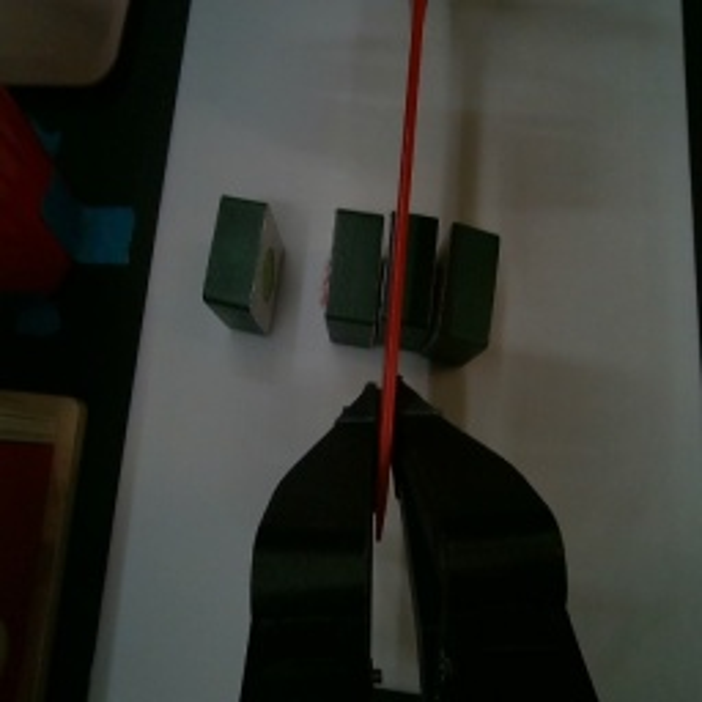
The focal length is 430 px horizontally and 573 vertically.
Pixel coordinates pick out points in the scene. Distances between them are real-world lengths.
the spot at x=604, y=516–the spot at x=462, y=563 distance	14.2 cm
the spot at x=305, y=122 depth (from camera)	20.2 cm
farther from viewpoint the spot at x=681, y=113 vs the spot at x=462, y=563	the spot at x=681, y=113
